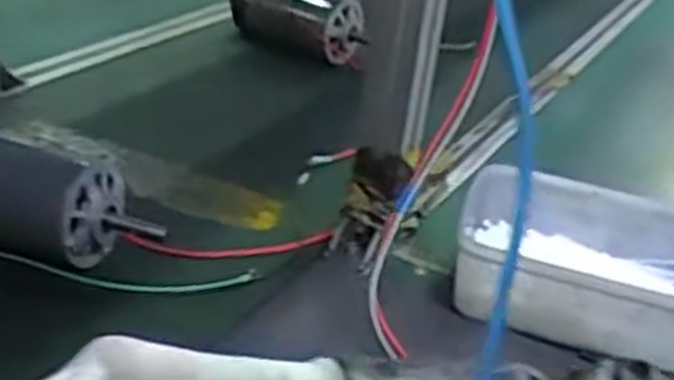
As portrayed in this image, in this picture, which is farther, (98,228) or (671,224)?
(671,224)

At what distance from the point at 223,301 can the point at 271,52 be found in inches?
21.57

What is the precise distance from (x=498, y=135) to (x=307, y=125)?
21.3cm

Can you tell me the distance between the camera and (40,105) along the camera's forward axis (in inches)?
37.35

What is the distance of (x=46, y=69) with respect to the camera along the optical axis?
3.343ft

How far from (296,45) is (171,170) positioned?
1.166ft

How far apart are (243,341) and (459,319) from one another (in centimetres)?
16.2

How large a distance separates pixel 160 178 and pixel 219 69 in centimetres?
30.1

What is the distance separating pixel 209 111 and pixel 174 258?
38.4 centimetres

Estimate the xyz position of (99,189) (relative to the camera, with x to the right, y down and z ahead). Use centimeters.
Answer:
(-17.3, 0.1, 67.3)

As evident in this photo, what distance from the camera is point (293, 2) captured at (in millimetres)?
1152

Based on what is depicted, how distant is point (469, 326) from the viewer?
67.8 centimetres

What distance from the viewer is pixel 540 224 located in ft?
2.484

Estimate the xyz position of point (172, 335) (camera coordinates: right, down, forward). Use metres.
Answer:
(-0.116, 0.104, 0.642)

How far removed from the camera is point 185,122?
3.459ft

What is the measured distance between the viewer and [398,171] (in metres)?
0.708

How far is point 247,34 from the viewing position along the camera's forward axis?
3.807 ft

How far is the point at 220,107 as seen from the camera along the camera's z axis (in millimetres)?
1065

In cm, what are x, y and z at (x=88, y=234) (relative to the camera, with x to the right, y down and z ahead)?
(-17.8, 3.3, 65.9)
